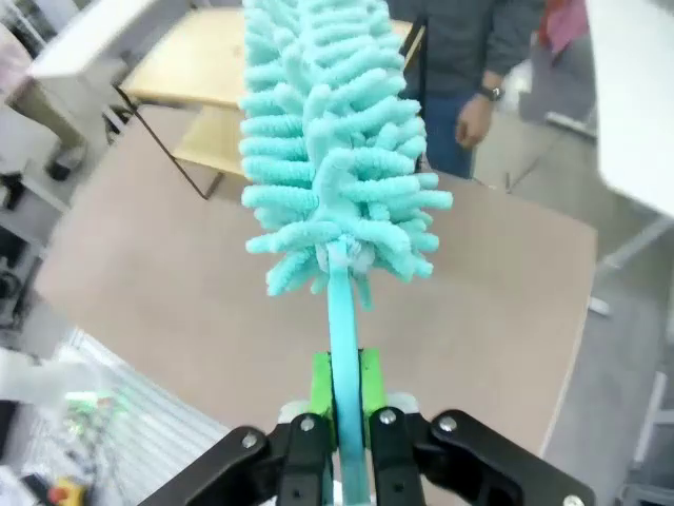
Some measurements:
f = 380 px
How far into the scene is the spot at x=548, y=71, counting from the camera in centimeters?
166.5 cm
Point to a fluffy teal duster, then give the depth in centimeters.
x=332, y=159, 11.9 cm
